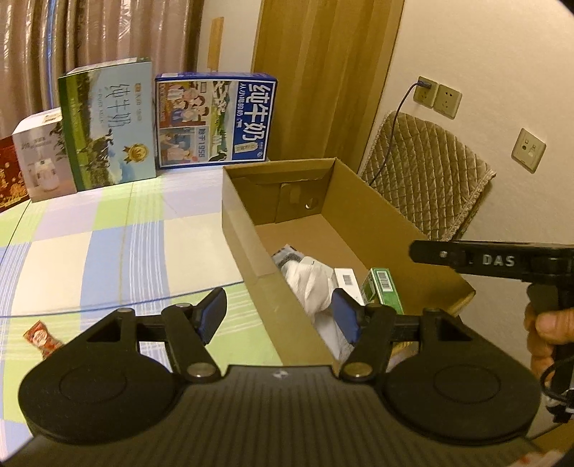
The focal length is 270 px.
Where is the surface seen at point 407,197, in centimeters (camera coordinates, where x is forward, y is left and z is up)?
(77.6, -39.8, 9.6)

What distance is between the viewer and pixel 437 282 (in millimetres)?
313

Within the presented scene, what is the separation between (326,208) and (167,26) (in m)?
1.28

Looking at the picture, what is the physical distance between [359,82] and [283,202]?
0.59 m

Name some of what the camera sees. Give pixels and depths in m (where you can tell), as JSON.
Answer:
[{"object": "green packet", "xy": [384, 293], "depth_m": 0.338}, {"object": "red sachet", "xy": [42, 338]}, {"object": "white cloth", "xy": [310, 284], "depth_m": 0.286}, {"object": "cardboard box", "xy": [248, 230], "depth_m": 0.313}, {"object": "bench", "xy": [108, 252], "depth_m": 0.386}]

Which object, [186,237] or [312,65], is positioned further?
[312,65]

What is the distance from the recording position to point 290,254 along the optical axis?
1.372ft

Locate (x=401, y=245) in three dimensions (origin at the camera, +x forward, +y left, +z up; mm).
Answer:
(369, -179, -25)

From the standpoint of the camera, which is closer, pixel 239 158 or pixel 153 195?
pixel 153 195

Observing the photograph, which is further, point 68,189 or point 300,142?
point 300,142

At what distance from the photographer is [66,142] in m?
0.40

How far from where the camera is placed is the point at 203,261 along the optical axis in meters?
0.41

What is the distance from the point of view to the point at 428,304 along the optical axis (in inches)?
13.01

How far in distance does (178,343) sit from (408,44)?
1010 millimetres

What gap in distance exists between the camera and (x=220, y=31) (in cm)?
77.3

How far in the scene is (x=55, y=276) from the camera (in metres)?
0.32

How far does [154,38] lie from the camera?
101.2 centimetres

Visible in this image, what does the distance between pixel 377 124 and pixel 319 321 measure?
0.83 metres
